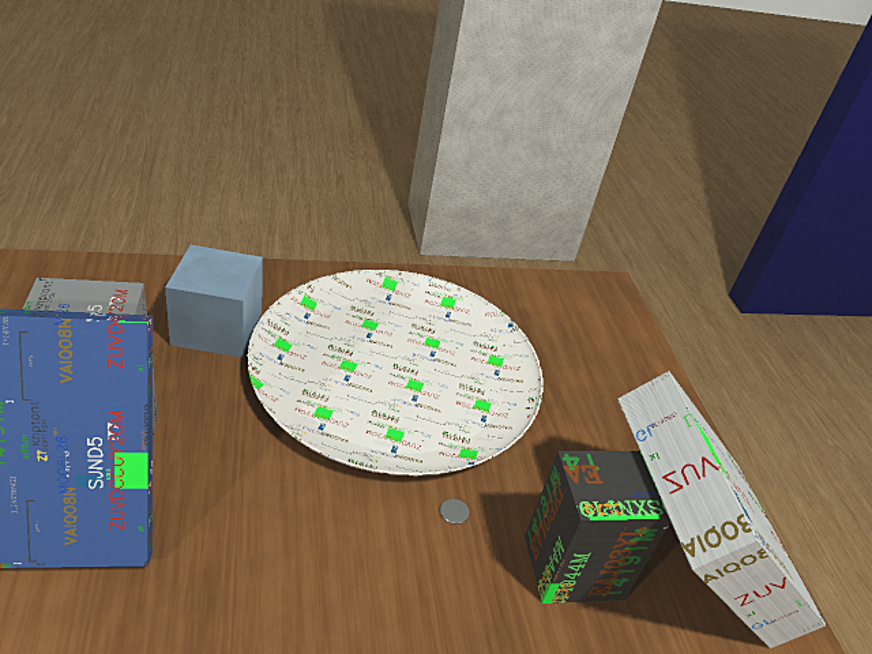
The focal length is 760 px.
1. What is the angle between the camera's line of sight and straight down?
51 deg
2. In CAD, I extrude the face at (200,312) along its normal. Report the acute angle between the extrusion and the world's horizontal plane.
0 deg
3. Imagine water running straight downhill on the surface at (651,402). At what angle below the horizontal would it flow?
44 deg
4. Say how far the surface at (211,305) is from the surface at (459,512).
9.5 inches
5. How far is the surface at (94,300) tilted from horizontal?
0 deg
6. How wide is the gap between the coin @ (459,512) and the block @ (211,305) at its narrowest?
8.0 inches
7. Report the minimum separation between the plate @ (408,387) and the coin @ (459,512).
0.7 inches
